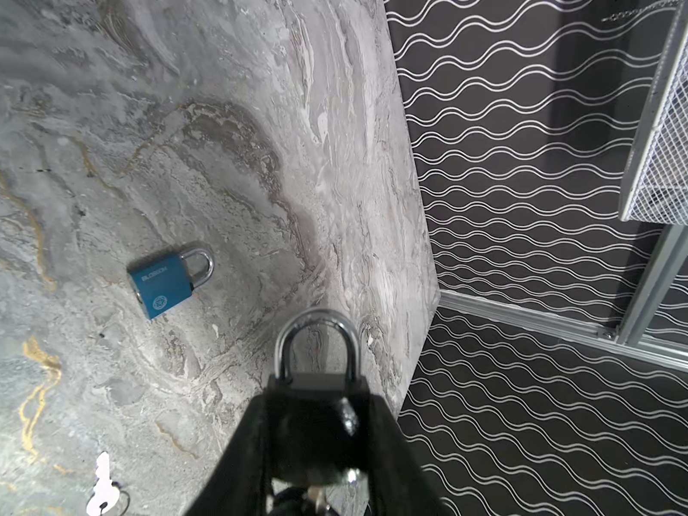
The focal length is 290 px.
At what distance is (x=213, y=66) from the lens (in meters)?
0.221

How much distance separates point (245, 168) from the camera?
0.262m

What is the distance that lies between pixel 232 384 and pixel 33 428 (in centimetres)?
14.8

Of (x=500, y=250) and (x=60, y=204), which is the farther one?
(x=500, y=250)

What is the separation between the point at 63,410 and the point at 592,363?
922mm

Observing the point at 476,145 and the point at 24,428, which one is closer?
the point at 24,428

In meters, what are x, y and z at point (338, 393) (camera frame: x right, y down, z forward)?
(-0.002, 0.036, 0.086)

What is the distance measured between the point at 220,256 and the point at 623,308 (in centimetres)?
82.6

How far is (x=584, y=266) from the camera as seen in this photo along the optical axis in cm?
64.8

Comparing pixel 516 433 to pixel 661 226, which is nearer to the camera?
pixel 661 226

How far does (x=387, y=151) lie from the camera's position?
0.490 metres

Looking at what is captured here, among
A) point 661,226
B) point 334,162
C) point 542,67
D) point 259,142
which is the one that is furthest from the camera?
point 661,226

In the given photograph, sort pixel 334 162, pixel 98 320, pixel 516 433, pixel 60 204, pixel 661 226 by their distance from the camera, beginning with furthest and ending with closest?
1. pixel 516 433
2. pixel 661 226
3. pixel 334 162
4. pixel 98 320
5. pixel 60 204

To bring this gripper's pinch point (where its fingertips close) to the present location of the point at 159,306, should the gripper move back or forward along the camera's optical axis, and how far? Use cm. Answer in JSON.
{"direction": "forward", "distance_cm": 10.9}

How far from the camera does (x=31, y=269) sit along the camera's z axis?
0.501 ft

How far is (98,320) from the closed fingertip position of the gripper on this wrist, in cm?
18.2

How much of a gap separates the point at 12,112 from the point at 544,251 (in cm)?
80.8

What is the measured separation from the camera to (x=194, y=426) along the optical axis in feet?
0.861

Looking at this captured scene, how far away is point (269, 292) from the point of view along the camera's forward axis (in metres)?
0.314

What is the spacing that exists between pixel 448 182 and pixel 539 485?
581mm

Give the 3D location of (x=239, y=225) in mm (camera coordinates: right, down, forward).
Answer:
(-101, -30, 267)

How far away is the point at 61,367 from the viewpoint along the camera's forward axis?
173 millimetres

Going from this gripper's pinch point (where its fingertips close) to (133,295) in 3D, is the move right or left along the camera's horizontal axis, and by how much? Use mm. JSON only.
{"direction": "left", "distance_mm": 146}

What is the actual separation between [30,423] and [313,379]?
0.675 feet

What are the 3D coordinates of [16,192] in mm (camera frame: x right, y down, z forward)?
(-181, -33, 142)

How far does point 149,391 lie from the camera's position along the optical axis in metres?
0.223

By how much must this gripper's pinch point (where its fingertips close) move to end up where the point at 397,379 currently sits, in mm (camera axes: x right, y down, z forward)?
(126, 208, 583)
